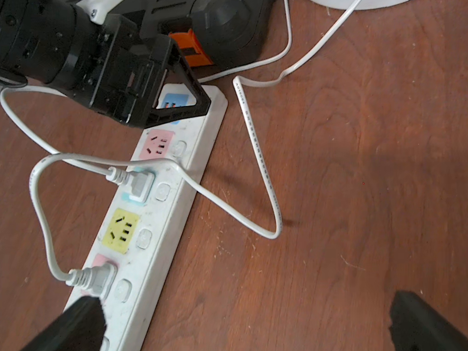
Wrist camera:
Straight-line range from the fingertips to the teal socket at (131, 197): 22.2 cm.
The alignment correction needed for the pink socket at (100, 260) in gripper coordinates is 13.7 cm left and 12.4 cm down.
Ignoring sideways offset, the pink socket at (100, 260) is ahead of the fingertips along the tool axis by 13.7 cm.
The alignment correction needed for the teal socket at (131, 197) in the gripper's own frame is 11.5 cm left and 8.4 cm down.
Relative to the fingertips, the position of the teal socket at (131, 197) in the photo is higher.
